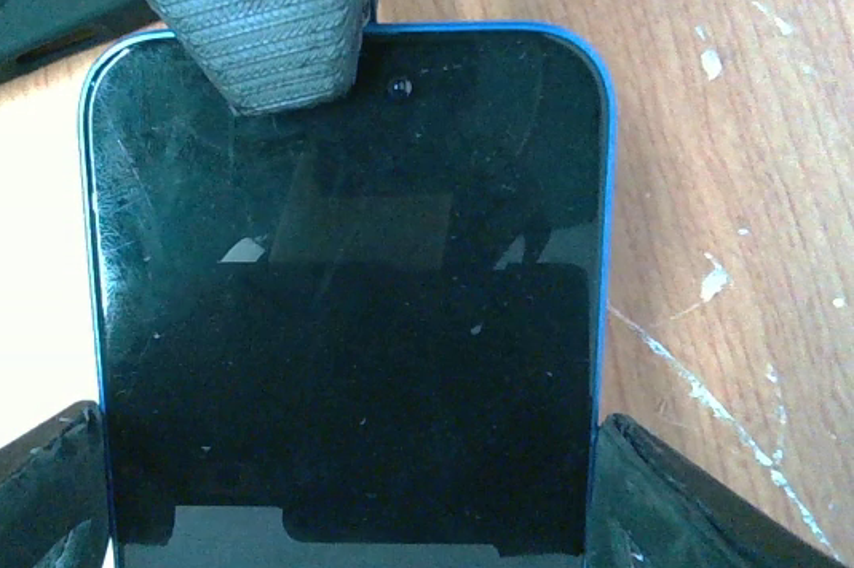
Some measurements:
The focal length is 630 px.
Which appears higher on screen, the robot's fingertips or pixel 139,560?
the robot's fingertips
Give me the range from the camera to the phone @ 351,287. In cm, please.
9
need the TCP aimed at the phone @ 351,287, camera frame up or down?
up
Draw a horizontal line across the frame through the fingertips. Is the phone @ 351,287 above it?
yes
